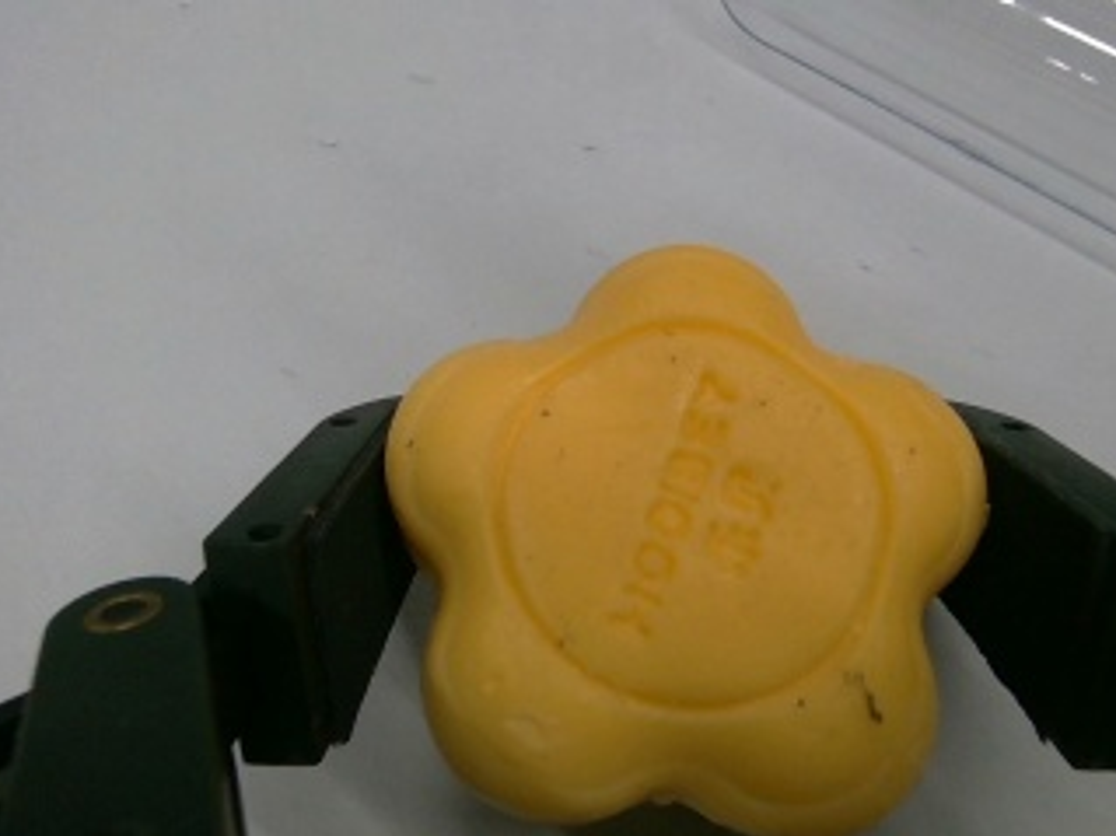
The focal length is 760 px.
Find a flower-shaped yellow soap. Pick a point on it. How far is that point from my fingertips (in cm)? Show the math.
Where the fingertips would meet: at (660, 463), depth ~ 11.2 cm
Flower-shaped yellow soap: at (687, 491), depth ~ 6.5 cm
Forward = object depth - fingertip depth = 6.5 - 11.2 = -4.7 cm
Right of the fingertips ~ -0.1 cm
Down from the fingertips ~ 0.0 cm
Total distance = sqrt(forward**2 + right**2 + down**2) = sqrt((-4.7)**2 + (-0.1)**2 + 0.0**2) = 4.7 cm
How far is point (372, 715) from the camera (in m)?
0.099
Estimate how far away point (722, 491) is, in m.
0.065
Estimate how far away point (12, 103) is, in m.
0.140
